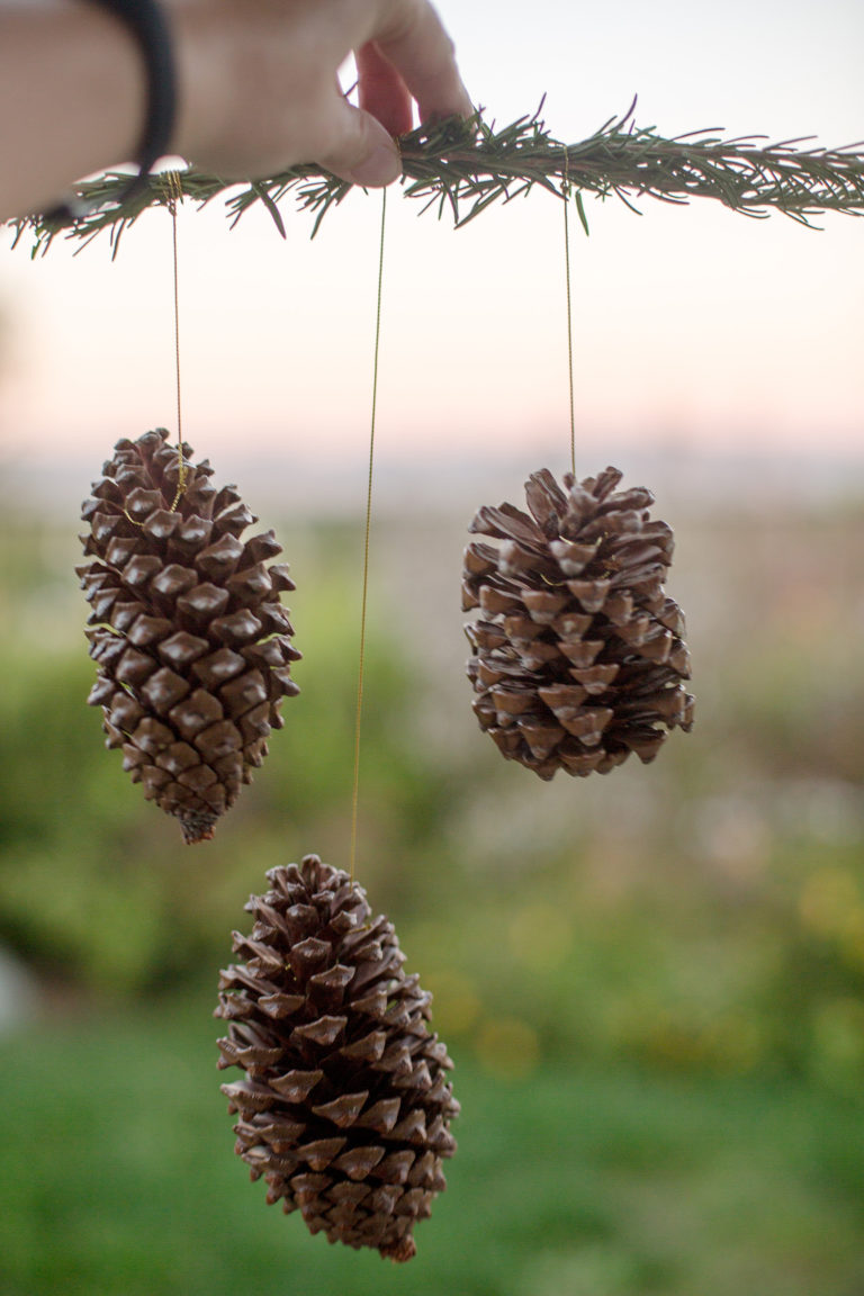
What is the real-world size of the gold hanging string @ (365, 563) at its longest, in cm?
around 19.5 centimeters
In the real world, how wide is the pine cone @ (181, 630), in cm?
around 5.4 centimeters
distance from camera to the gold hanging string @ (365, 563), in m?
around 0.539 meters
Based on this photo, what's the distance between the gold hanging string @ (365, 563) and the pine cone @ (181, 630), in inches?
around 3.2 inches
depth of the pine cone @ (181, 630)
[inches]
around 18.7 inches
